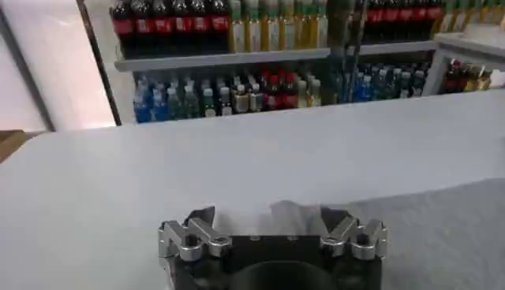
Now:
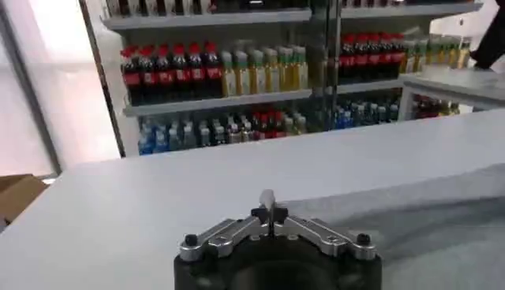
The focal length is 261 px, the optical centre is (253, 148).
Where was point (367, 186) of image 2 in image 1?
[440, 188]
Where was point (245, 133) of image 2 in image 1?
[253, 96]
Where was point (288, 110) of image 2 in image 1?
[301, 72]
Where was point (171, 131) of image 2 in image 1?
[170, 91]
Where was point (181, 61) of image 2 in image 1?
[182, 6]
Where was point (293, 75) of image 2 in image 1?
[310, 30]
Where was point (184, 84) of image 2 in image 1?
[184, 36]
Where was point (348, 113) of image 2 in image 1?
[368, 77]
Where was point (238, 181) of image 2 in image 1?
[258, 170]
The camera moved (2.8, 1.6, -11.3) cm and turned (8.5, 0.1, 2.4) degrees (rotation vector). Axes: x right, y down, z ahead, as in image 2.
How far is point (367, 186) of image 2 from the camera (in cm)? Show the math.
Match in image 1: (440, 188)
Lens distortion: small
Without the rotation = (440, 188) rotated by (-8.5, -0.1, -2.4) degrees = (448, 221)
Parallax in x = 448 - 367 = 81 px
Pixels from centre = 448 - 253 = 195 px
Depth = (focal length · move right - pixels from centre · move ahead) / parallax = (261 · 2.8 - 195 · (-11.3)) / 81 = (730.8 - (-2203.5)) / 81 = 2934.3 / 81 = 36.2 cm
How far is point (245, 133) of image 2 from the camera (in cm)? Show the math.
Match in image 1: (253, 96)
Lens distortion: small
Without the rotation = (253, 96) rotated by (-8.5, -0.1, -2.4) degrees = (251, 135)
Parallax in x = 251 - 245 = 6 px, too small to triangulate
Depth by eye ≈ 130.1 cm
